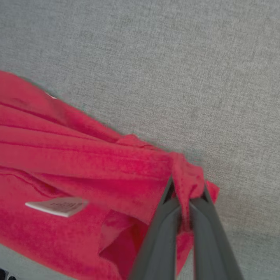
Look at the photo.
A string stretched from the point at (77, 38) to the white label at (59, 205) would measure 12.7 cm.
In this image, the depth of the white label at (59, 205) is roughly 15.0 cm.
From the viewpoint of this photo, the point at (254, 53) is 12.9 cm away.
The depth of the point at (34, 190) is 15.9 cm.
